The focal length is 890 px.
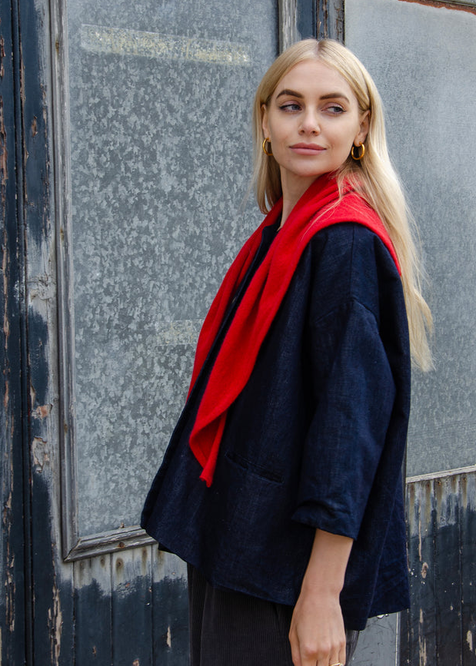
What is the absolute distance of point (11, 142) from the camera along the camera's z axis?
2.50 metres

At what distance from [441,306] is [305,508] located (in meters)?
2.06

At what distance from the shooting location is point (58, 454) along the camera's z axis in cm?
262

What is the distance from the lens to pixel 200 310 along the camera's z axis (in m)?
2.88

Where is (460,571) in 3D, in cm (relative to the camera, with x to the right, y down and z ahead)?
(88, 95, 353)

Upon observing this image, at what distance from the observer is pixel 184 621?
2899mm

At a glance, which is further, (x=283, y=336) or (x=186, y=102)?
(x=186, y=102)

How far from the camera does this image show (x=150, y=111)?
2745mm

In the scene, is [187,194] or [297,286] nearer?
[297,286]

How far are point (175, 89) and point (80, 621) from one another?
1.65 m

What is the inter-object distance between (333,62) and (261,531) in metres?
0.93

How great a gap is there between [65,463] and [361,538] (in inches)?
47.3

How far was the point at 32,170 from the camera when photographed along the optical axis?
2.53 meters

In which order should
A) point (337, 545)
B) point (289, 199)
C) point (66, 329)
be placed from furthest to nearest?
point (66, 329) → point (289, 199) → point (337, 545)

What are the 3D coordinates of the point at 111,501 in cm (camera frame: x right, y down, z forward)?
(-39, 51, 273)

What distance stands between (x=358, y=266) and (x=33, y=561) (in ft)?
4.91

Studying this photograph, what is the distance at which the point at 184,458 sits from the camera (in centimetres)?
184

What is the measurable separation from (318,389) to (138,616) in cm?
150

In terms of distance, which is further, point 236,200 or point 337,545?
point 236,200

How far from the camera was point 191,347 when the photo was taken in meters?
2.87

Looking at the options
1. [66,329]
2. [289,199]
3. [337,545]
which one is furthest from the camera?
[66,329]

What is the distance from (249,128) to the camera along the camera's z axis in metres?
2.95

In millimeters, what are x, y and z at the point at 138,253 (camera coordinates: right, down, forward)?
(-304, -245, 2751)
